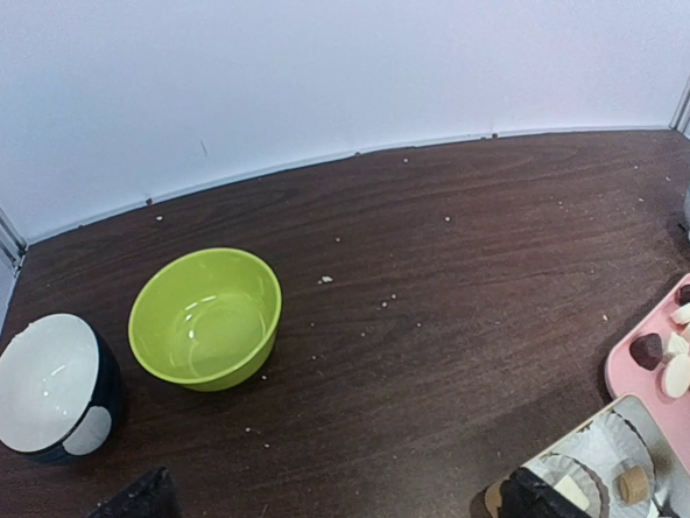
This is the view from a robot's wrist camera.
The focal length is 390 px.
Looking at this photo's reflection in a mirror, which side of the picture is the pink tray at (660,405) on, left or right? -> left
Suppose a robot must pull the black-and-white bowl at (57,387), not push it, so it ends up further off-centre in the image. Which side of the black-and-white bowl at (57,387) should the gripper hold, right or left? -> left
After a horizontal flip (left swapped with right), which half of the image would the black-and-white bowl at (57,387) be in, right or left? -> right
